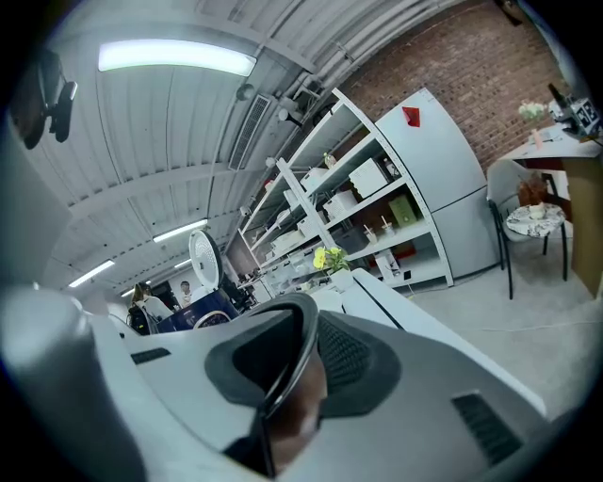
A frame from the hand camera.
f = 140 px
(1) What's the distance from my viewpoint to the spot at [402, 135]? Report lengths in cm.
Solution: 78.0
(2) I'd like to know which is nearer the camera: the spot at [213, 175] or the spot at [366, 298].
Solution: spot at [366, 298]
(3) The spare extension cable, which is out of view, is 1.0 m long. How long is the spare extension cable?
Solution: 1.0 m
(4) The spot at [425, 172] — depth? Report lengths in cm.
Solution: 79.6
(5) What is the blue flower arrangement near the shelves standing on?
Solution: The flowers near the shelves are yellow rather than blue, and they appear to stand on a white surface.
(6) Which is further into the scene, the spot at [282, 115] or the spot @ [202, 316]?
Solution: spot at [282, 115]
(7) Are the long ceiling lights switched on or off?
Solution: The long ceiling lights are switched on.
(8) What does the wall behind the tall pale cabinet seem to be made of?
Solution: It seems to be made of brick.
